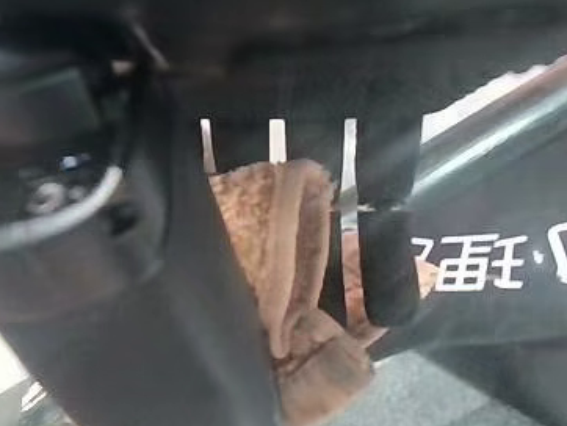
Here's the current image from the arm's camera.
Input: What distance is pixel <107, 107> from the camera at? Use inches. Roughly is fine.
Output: I'd estimate 3in.
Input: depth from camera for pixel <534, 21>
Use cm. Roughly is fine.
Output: 6cm or so.
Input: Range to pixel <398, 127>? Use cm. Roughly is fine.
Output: Somewhere near 9cm.
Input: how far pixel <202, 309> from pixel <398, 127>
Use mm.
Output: Just about 50mm.
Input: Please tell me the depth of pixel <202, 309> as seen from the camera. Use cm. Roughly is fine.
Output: 8cm, roughly.
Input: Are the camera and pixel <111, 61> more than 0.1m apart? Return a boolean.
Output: False
